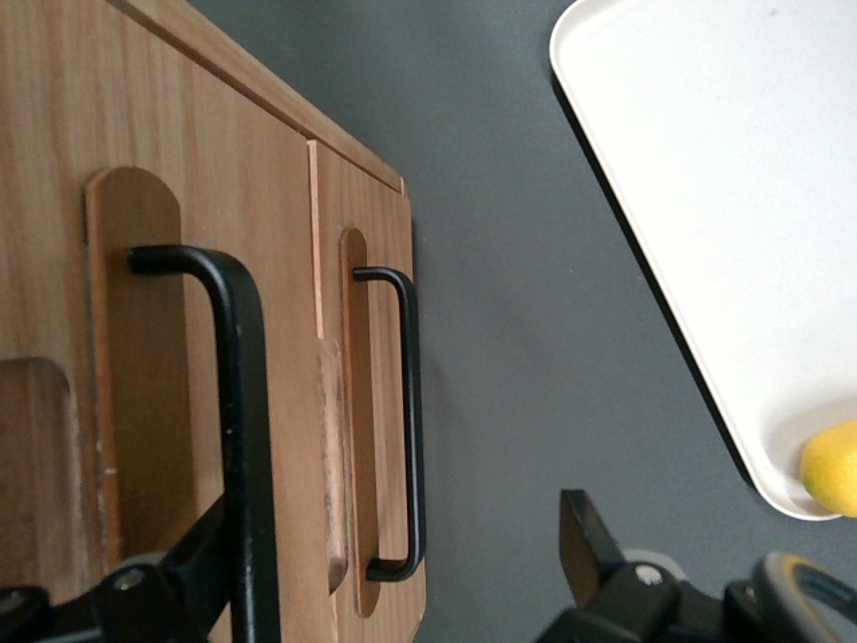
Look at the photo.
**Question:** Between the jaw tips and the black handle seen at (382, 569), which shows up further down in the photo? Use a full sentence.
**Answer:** The black handle seen at (382, 569) is further down in the photo.

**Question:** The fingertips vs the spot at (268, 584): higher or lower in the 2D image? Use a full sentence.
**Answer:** In the 2D image, the fingertips appear higher than the spot at (268, 584).

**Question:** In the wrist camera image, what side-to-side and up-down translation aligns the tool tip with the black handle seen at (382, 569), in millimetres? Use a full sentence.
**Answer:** The horizontal and vertical correction to target the black handle seen at (382, 569) is 19 millimeters left and 97 millimeters down.

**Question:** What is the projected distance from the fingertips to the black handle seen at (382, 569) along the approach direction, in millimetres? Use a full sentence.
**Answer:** Measured along the approach axis, the fingertips are short of the black handle seen at (382, 569) by 113 millimeters.

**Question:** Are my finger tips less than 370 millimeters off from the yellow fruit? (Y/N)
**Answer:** Y

